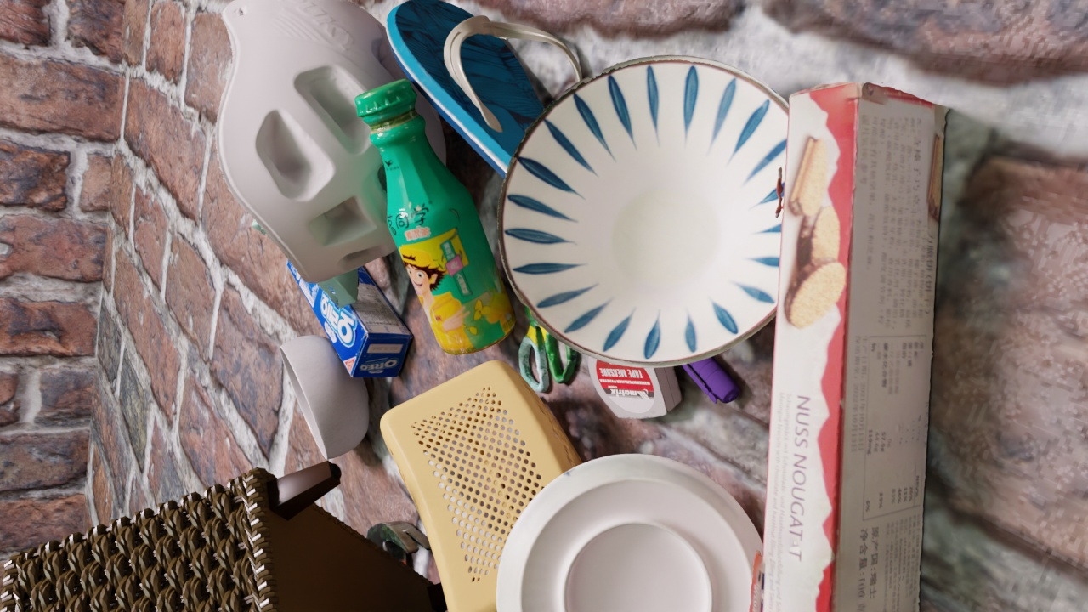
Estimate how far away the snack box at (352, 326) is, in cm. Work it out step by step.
Opposite edges: (291, 263), (362, 377)
True size: about 14.7 cm
Apparent size = sqrt((362 - 291)^2 + (377 - 263)^2) = 134 px
Focal length: about 780 px
Distance = focal length * true size / apparent size = 780 * 14.7 / 134 = 85.6 cm
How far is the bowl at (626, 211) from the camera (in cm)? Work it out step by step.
Opposite edges: (647, 57), (647, 366)
True size: about 17.9 cm
Apparent size = 366 - 57 = 309 px
Distance = focal length * true size / apparent size = 780 * 17.9 / 309 = 45.2 cm
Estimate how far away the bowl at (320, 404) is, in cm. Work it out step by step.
Opposite edges: (300, 336), (353, 449)
True size: about 13.5 cm
Apparent size = sqrt((353 - 300)^2 + (449 - 336)^2) = 125 px
Distance = focal length * true size / apparent size = 780 * 13.5 / 125 = 84.2 cm
